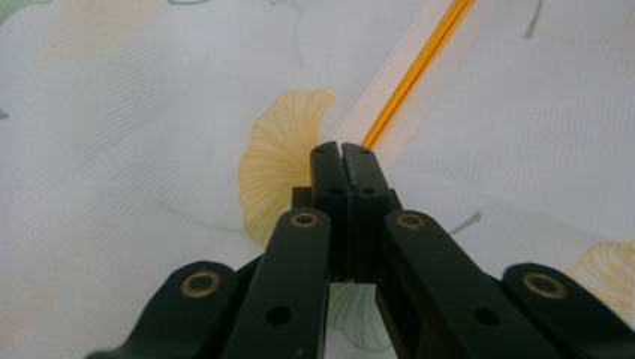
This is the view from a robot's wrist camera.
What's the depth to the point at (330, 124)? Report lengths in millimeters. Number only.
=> 125
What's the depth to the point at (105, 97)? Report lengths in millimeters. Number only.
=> 122
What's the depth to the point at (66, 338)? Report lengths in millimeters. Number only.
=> 98
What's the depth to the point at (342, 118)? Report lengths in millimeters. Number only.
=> 126
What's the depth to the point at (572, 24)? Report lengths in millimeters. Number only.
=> 148
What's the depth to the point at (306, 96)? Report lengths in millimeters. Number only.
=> 128
